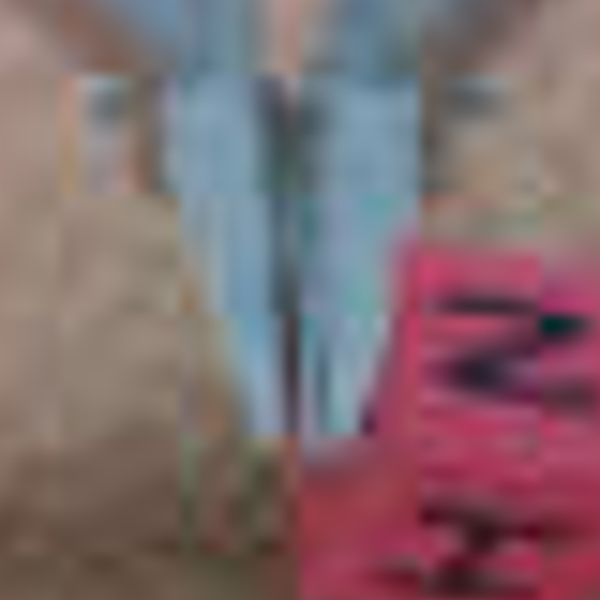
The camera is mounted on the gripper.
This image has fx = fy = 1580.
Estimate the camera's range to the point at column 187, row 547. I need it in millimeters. 215 mm
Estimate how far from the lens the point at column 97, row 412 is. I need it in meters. 0.232 m
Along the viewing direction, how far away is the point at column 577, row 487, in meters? 0.181 m
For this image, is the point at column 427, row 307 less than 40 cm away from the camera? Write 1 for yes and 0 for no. 1
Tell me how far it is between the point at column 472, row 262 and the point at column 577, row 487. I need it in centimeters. 3.4 cm
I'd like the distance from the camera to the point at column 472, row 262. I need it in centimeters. 20.0 cm
